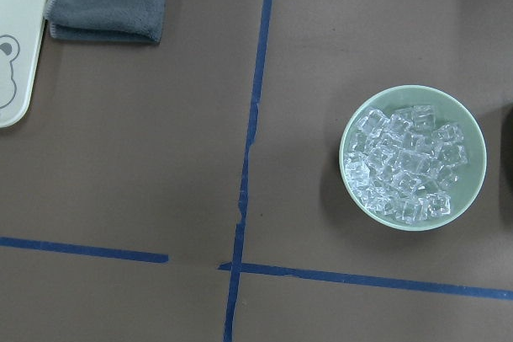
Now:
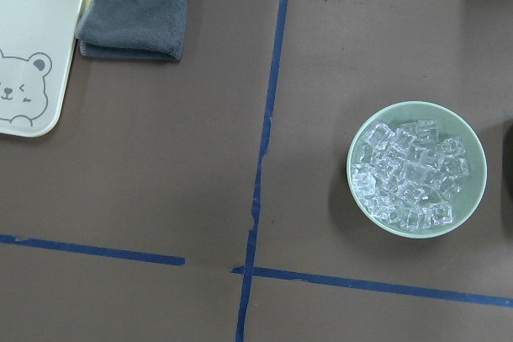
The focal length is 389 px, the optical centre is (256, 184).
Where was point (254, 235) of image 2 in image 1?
[242, 229]
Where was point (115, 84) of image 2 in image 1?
[89, 69]
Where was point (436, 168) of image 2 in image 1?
[433, 156]
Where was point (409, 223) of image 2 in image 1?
[404, 215]
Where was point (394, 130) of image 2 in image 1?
[389, 117]
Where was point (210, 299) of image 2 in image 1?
[196, 298]
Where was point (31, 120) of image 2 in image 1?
out of view
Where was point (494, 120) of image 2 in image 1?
[493, 105]
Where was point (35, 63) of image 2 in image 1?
[1, 47]
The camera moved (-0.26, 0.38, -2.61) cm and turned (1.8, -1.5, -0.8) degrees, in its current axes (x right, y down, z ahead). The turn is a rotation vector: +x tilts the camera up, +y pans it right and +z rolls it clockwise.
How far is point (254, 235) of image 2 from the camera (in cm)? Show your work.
Match in image 1: (242, 229)
Lens distortion: small
With the camera's turn undone = (242, 229) rotated by (-1.8, 1.5, 0.8) degrees = (251, 241)
Disparity in y = 241 - 235 = 6 px, too small to triangulate
Estimated depth ≈ 43.8 cm
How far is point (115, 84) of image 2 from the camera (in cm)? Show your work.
Match in image 1: (89, 69)
Lens distortion: small
With the camera's turn undone = (89, 69) rotated by (-1.8, 1.5, 0.8) degrees = (104, 81)
Disparity in x = 104 - 115 = -11 px
Pixels from centre = 104 - 256 = -152 px
Depth = (focal length · move right - pixels from centre · move ahead) / disparity = (389 · (-0.26) - (-152) · (-2.61)) / (-11) = (-101.14 - 396.72) / (-11) = -497.86 / (-11) = 45.3 cm
